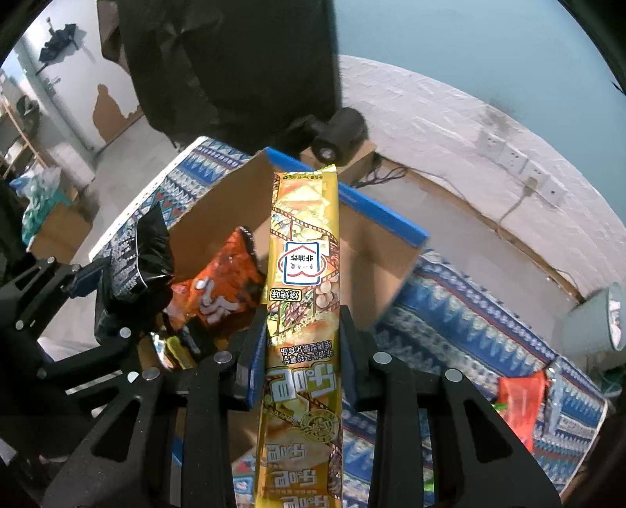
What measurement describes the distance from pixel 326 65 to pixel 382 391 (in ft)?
2.727

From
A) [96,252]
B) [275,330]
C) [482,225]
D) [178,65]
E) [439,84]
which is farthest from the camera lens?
[482,225]

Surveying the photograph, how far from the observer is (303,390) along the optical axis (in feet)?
0.297

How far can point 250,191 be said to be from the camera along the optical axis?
311 mm

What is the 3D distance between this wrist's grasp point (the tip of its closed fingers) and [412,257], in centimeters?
15.4

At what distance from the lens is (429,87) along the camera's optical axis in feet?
1.659

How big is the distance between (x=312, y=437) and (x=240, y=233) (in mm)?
220

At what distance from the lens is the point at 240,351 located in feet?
0.269

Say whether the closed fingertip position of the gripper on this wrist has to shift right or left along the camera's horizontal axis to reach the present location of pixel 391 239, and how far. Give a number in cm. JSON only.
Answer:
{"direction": "right", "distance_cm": 9.0}

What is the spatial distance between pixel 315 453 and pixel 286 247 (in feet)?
0.328

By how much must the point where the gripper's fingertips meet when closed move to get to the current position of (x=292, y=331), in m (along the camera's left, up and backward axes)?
(0.006, 0.002, 0.028)

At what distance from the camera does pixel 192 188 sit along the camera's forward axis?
0.430m

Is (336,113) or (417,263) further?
(336,113)

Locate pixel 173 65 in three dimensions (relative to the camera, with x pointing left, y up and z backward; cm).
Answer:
(28.3, 40.8, -34.8)

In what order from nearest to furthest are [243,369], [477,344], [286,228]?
[243,369] < [286,228] < [477,344]

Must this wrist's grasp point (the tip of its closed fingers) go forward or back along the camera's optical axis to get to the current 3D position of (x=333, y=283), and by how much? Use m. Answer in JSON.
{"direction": "back", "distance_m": 0.018}

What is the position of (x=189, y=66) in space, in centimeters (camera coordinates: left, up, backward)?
(23.5, 38.7, -34.8)

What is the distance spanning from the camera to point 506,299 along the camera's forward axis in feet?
1.913

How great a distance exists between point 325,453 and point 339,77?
3.047 feet

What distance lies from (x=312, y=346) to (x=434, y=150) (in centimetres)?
81.5

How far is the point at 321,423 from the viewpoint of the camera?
8.4cm

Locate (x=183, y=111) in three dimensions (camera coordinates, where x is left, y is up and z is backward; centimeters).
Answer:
(30.8, 36.5, -48.7)

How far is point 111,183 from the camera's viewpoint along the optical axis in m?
1.190

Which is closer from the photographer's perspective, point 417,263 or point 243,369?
point 243,369

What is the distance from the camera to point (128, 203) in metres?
1.049

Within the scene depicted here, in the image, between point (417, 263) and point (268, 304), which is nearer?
point (268, 304)

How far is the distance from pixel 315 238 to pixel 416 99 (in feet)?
2.382
